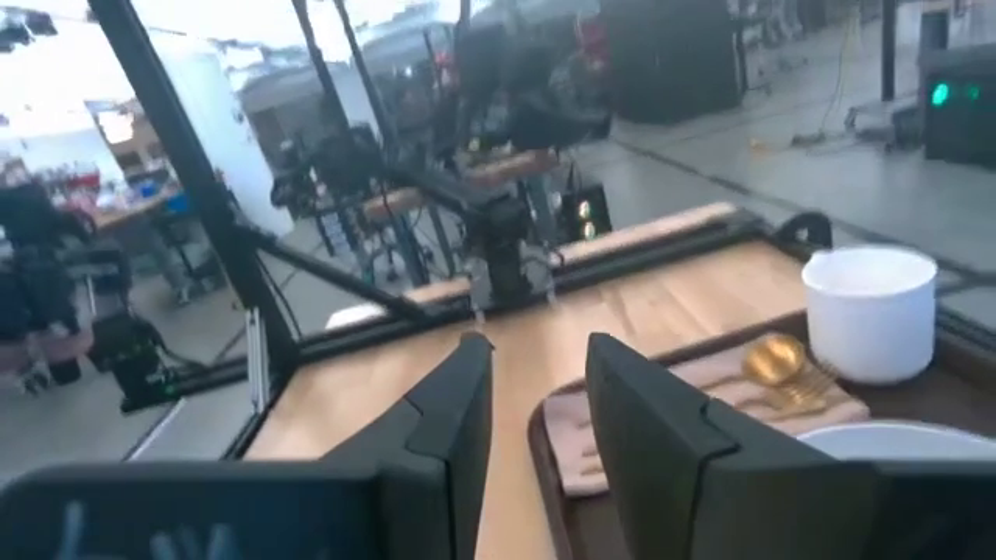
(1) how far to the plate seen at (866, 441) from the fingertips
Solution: approx. 26.9 cm
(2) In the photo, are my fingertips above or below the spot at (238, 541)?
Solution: above
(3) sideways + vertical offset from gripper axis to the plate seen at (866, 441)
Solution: right by 19.7 cm and down by 12.7 cm
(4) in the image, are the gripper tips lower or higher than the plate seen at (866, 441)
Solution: higher
